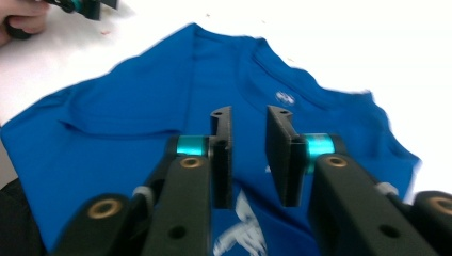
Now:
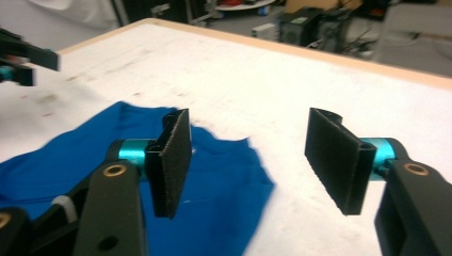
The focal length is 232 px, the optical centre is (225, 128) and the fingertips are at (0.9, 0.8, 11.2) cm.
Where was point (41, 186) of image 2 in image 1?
[111, 121]
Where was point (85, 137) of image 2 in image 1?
[154, 66]
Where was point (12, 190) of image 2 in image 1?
[82, 121]
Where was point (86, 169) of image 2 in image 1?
[155, 109]
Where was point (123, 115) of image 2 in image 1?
[196, 41]
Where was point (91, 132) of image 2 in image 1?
[160, 61]
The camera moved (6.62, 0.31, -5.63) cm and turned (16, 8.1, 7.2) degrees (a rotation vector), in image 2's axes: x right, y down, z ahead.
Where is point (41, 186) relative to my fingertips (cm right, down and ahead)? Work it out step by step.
Match in image 1: (111, 121)
Lens distortion: small, but the point shifts too little to triangulate reliably
Depth by eye ~ 24.6 cm
Right of the camera ~ -19.7 cm
Down from the camera ~ 6.2 cm
From the fingertips = (right, down, depth) - fingertips = (-19.7, 6.2, 24.6) - (0.9, 0.8, 11.2) = (-20.6, 5.4, 13.4) cm
Between the fingers? no
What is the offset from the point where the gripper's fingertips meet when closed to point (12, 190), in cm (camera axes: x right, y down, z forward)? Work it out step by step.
Match in image 1: (82, 121)
Lens distortion: small
Corrected for the turn = (82, 121) rotated by (-16, -8.1, -7.2) degrees = (29, 213)
Disparity in y = 213 - 190 = 23 px
Pixels from centre = 213 - 128 = 85 px
Depth = (focal length * move down - pixels from centre * move ahead) / disparity = (232 * 0.31 - 85 * (-5.63)) / 23 = (71.92 - (-478.55)) / 23 = 550.47 / 23 = 23.9 cm
Right of the camera ~ -22.1 cm
Down from the camera ~ 6.5 cm
From the fingertips = (right, down, depth) - fingertips = (-22.1, 6.5, 23.9) - (0.9, 0.8, 11.2) = (-23.0, 5.7, 12.7) cm
Between the fingers? no
